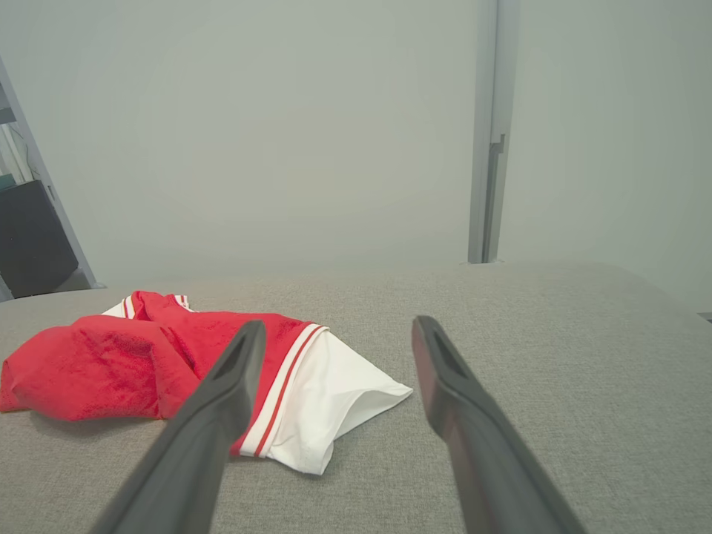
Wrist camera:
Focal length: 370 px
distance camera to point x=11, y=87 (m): 0.750
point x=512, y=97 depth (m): 0.713
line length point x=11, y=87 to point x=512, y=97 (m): 1.031
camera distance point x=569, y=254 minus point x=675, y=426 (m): 0.575
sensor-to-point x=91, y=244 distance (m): 0.893
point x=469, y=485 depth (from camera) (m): 0.066
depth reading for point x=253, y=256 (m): 0.875
